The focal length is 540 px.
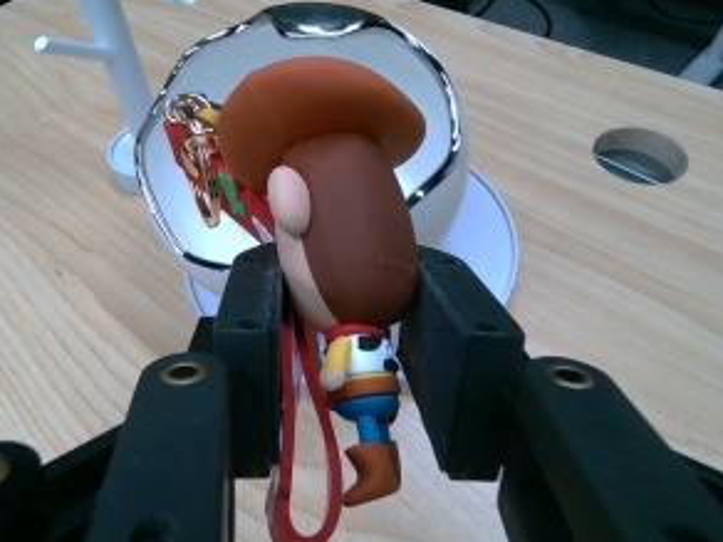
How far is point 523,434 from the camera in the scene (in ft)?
0.242

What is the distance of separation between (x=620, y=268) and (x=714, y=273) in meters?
0.043

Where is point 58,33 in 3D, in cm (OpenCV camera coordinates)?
(-26.5, -20.9, 44.2)

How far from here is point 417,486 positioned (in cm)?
21.7

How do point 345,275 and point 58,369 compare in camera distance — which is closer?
point 345,275

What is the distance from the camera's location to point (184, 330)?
0.261m

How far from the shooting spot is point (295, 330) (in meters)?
0.102

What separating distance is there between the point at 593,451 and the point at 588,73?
37.9cm

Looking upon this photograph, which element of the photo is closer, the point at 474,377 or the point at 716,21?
the point at 474,377

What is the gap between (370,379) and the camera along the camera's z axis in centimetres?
8.5

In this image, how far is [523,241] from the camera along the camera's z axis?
293mm

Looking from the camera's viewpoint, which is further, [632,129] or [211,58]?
[632,129]

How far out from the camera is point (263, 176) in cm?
9.8

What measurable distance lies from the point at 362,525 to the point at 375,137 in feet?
0.540

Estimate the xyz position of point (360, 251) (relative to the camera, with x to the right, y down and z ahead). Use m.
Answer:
(0.000, -0.003, 0.088)

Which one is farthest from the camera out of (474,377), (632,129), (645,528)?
(632,129)

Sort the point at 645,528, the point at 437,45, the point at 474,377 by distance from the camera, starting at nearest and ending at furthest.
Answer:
1. the point at 645,528
2. the point at 474,377
3. the point at 437,45

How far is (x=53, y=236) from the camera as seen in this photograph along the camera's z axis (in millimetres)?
300

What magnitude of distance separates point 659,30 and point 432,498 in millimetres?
1726

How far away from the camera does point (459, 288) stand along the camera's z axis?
0.089 meters

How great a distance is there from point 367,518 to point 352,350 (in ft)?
0.486

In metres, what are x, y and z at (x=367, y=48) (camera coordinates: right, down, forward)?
(0.002, -0.089, 0.216)

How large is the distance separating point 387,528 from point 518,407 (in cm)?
15.7
